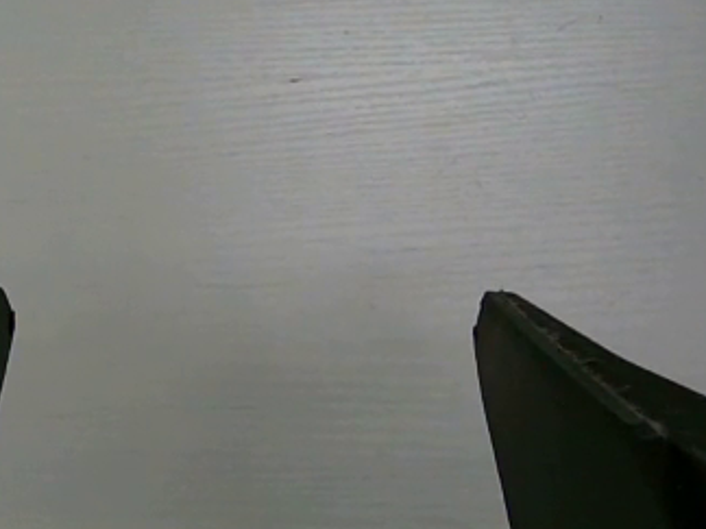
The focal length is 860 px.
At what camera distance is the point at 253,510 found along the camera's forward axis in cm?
30.0

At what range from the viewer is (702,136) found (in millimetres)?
304

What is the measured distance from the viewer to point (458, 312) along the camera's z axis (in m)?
0.302

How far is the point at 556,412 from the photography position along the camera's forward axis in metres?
0.112

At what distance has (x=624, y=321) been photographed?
302 mm

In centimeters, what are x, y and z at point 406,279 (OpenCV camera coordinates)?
(1.8, 0.5, 30.3)

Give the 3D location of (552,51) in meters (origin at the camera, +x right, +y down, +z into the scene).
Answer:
(0.070, -0.076, 0.306)

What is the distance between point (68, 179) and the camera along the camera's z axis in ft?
0.997

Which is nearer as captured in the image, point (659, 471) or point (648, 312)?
point (659, 471)

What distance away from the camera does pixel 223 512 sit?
0.300 metres

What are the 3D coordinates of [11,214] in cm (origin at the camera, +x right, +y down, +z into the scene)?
(-12.5, -1.8, 30.4)

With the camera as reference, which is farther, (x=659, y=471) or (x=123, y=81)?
(x=123, y=81)

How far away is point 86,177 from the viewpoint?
11.97 inches

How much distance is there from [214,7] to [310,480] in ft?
0.566

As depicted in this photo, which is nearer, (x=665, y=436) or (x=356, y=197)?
(x=665, y=436)

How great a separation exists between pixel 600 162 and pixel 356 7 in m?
0.102

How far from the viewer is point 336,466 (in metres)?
0.300

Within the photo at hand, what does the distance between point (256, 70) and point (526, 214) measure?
10.8 centimetres

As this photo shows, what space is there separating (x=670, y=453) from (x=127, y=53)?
26.7 centimetres

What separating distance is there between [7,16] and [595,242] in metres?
0.230

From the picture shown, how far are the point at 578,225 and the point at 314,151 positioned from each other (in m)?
0.095
